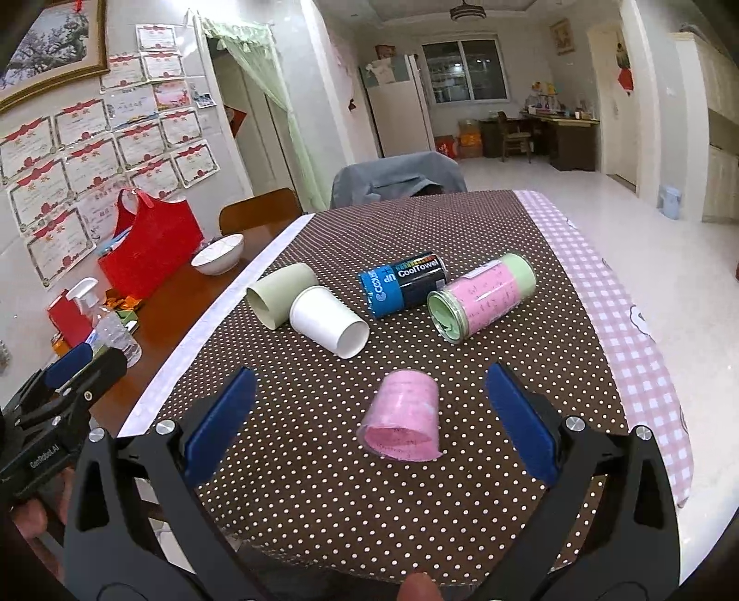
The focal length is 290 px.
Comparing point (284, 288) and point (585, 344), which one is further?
point (284, 288)

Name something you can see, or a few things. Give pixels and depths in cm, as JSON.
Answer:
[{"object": "pale green cup", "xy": [279, 293], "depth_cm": 40.6}, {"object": "white paper cup", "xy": [329, 319], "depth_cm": 33.1}, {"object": "small pink cup", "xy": [404, 416], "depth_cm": 19.8}, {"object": "pink-green jar", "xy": [480, 296], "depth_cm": 29.7}, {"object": "blue-black CoolTowel can", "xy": [404, 283], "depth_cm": 36.2}]

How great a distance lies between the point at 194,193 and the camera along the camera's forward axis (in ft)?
3.796

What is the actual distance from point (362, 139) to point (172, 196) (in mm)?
2195

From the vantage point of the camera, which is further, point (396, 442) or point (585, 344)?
point (585, 344)

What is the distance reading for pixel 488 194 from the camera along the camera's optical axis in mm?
692

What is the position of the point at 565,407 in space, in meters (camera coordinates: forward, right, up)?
(0.212, 0.189, -0.117)

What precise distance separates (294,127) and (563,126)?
3174mm

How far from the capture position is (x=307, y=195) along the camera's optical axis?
8.044 feet

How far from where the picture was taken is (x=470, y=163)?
3.802m

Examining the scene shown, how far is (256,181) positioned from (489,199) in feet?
7.283

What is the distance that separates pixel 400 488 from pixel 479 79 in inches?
207.17

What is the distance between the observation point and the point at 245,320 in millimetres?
471

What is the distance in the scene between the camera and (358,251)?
0.584 m

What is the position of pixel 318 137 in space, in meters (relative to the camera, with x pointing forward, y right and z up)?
(2.177, -0.451, 1.274)

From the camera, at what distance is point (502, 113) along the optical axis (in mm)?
3482

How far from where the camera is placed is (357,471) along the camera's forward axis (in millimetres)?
222

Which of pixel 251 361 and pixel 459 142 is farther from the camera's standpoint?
pixel 459 142
